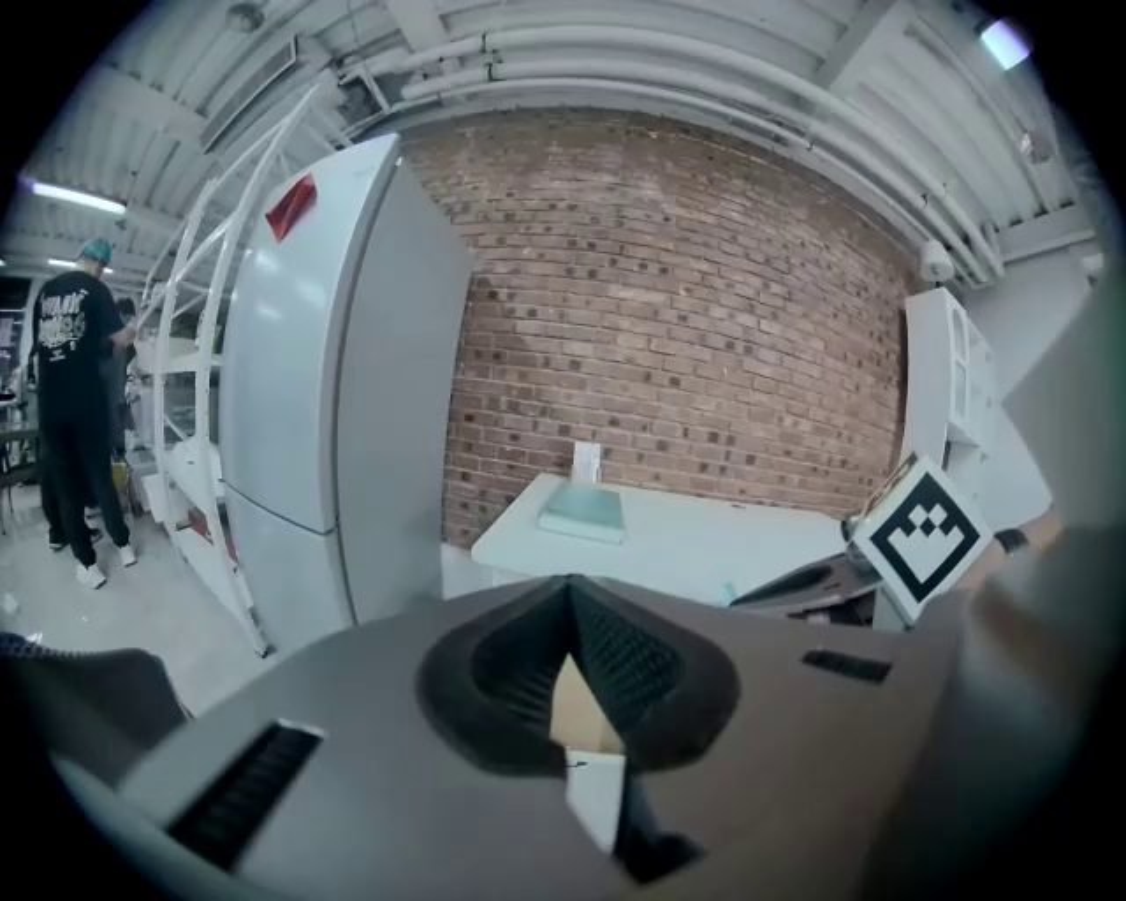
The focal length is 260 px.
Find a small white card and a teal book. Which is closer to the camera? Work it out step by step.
Small white card: at (586, 463), depth ≈ 88.6 cm
Teal book: at (583, 512), depth ≈ 53.6 cm
Compare the depths: 53.6 < 88.6
Closer to the camera: teal book
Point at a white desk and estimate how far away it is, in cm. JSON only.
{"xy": [741, 542], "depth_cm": 55.8}
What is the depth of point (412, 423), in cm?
68.8
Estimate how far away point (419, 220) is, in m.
0.487
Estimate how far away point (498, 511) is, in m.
1.002
